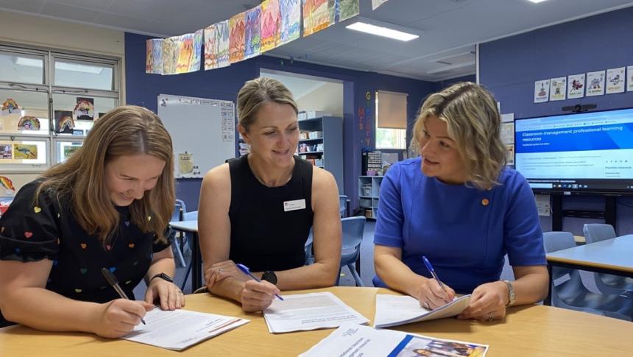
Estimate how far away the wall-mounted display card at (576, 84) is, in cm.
541.0
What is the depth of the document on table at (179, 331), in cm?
97.0
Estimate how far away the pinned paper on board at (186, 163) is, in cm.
631.6
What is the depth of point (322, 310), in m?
1.062
